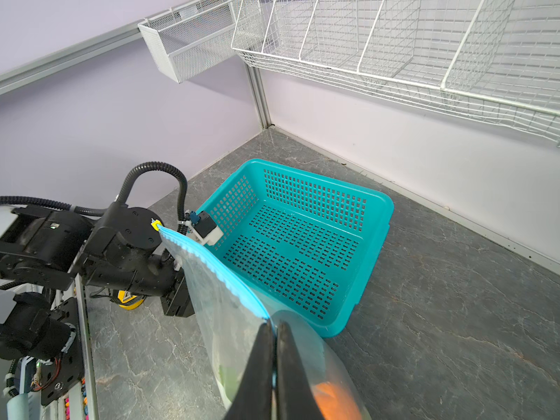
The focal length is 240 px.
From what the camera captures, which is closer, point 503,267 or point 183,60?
point 503,267

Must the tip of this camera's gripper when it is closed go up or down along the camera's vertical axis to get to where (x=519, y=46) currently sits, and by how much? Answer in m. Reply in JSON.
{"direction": "up", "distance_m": 0.247}

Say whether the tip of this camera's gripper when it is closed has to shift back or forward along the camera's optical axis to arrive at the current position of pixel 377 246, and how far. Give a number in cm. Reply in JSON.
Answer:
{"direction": "forward", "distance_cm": 27.7}

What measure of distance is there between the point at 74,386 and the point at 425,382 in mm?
598

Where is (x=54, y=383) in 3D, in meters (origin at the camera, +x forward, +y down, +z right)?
(0.434, 0.301, -0.420)

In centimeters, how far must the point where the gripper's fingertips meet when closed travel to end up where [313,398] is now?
3.6

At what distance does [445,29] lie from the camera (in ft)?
1.195

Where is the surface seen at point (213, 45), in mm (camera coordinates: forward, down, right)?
(540, -365, -159)

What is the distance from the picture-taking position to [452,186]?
0.496m

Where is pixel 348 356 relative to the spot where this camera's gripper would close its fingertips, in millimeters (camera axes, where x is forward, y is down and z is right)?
(287, 168, 111)

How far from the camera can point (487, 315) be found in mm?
381

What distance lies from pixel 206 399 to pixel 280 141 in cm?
65.4

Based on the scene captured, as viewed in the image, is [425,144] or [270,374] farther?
[425,144]

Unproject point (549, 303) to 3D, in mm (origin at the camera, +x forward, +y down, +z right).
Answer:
(376, 134, 410)

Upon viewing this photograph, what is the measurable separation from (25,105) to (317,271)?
0.725m

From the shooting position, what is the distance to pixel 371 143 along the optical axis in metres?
0.595

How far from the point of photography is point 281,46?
24.63 inches

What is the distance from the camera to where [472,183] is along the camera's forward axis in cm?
46.2

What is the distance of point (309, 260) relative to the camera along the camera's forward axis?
49.5 cm

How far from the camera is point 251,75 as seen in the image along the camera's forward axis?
2.589ft

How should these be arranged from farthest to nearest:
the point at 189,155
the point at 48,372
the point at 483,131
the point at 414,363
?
the point at 189,155 → the point at 48,372 → the point at 483,131 → the point at 414,363

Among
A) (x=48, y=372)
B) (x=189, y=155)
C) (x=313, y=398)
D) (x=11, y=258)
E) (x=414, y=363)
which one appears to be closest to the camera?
(x=313, y=398)

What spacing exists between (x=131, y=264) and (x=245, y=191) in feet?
1.089

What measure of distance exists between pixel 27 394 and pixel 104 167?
484 millimetres

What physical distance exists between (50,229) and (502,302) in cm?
65.0

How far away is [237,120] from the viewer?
838 millimetres

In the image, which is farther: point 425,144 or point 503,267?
point 425,144
